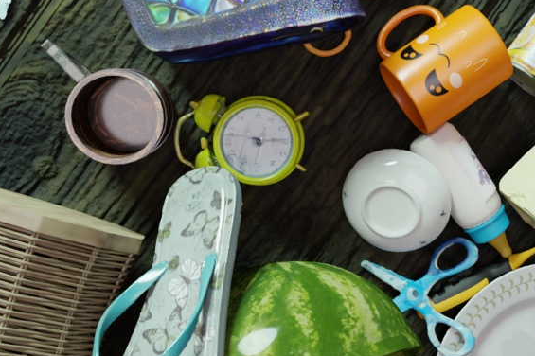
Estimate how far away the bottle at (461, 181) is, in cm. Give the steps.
Edge pixels: (431, 133), (508, 257)
Physical size ≈ 13.9 cm
Size in the image = √((508 − 431)² + (257 − 133)²) = 146 px
Focal length ≈ 870 px
Depth = focal length × physical size ÷ size in the image = 870 × 13.9 ÷ 146 = 82.8 cm
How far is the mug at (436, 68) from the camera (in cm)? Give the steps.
Edge pixels: (390, 92), (489, 21)
Physical size ≈ 11.2 cm
Size in the image = √((489 − 390)² + (92 − 21)²) = 122 px
Depth = focal length × physical size ÷ size in the image = 870 × 11.2 ÷ 122 = 79.9 cm
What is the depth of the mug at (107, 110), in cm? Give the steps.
Edge pixels: (42, 48), (165, 91)
Physical size ≈ 10.9 cm
Size in the image = √((165 − 42)² + (91 − 48)²) = 130 px
Depth = focal length × physical size ÷ size in the image = 870 × 10.9 ÷ 130 = 72.9 cm
